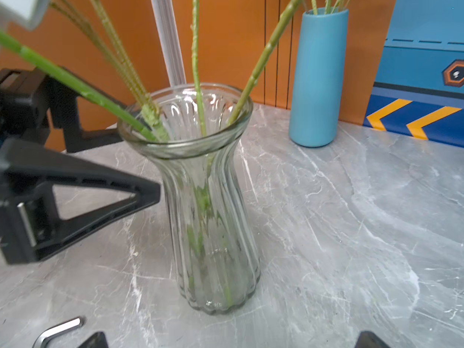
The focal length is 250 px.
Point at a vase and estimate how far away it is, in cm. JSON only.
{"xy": [212, 225], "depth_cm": 21.8}
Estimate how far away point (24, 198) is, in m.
0.12
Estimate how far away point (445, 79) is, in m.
0.47
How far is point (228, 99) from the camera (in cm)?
21.3
